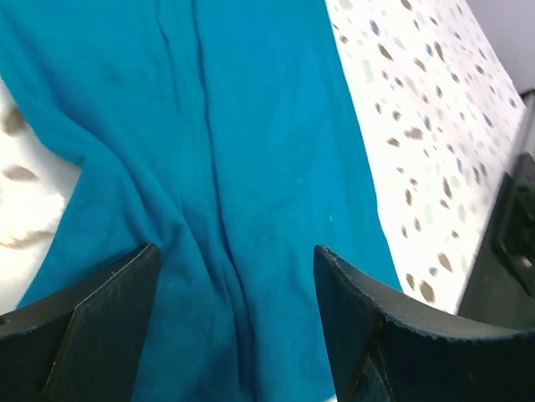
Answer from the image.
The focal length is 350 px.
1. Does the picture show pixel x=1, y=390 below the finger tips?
yes
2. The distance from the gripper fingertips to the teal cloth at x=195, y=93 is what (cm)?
8.6
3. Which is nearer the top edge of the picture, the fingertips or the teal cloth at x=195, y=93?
the teal cloth at x=195, y=93
